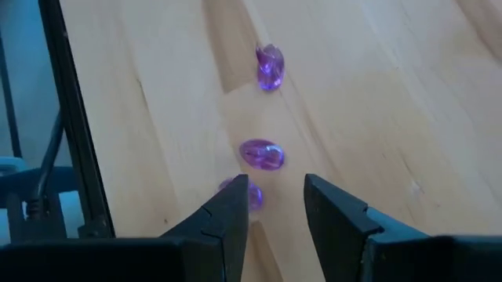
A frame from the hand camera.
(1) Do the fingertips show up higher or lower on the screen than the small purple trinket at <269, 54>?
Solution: The fingertips are lower in the 2D image.
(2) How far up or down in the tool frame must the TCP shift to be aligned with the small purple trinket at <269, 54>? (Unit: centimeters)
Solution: The TCP, moving up or down in the gripper's frame to center on the small purple trinket at <269, 54>, needs to go 5.1 centimetres up.
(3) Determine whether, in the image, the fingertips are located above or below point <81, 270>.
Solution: The fingertips appear above point <81, 270> in the image.
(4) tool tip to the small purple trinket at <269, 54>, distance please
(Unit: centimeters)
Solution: The fingertips are 7.2 centimetres from the small purple trinket at <269, 54>.
